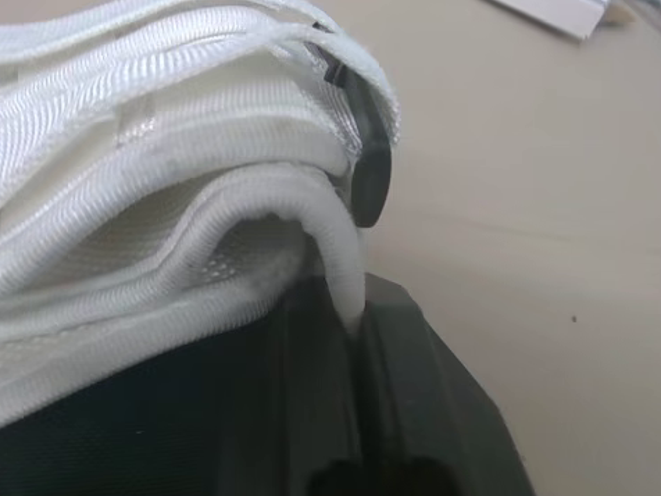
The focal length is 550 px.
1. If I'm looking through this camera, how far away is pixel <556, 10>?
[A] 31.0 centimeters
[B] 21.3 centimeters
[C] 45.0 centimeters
[A] 31.0 centimeters
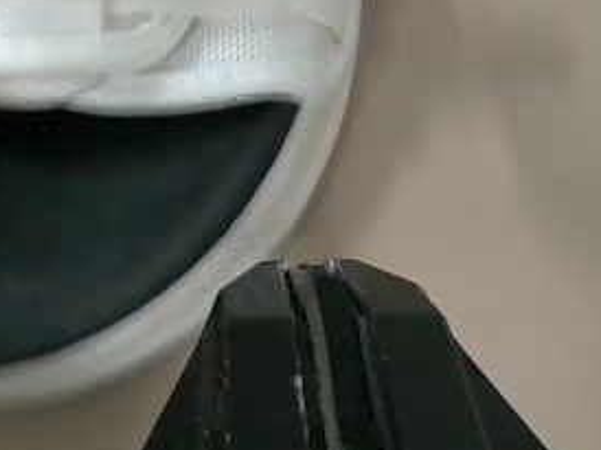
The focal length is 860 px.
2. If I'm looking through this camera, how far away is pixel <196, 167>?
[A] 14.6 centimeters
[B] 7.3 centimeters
[A] 14.6 centimeters
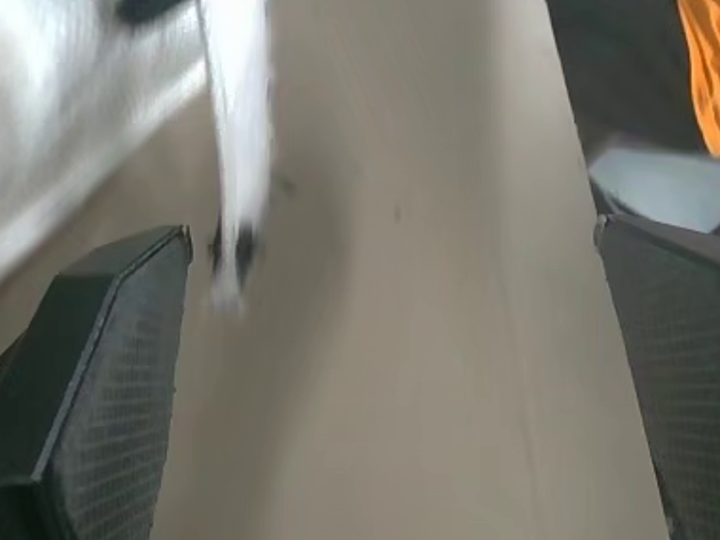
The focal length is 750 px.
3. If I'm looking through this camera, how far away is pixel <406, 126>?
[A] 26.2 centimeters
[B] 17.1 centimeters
[B] 17.1 centimeters
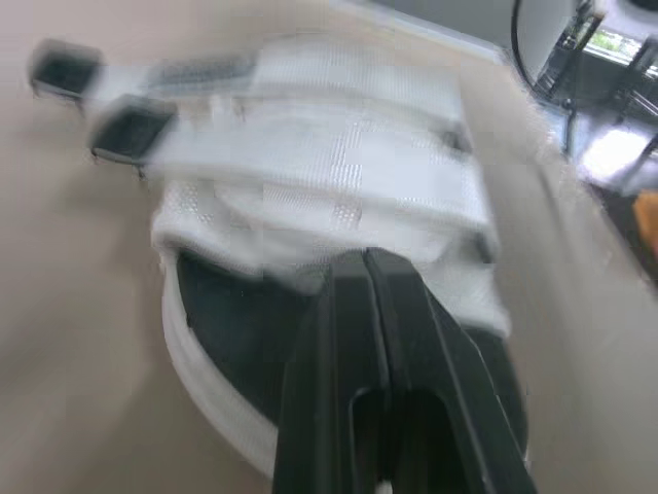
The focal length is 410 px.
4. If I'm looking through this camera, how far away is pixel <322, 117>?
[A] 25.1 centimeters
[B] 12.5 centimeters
[B] 12.5 centimeters
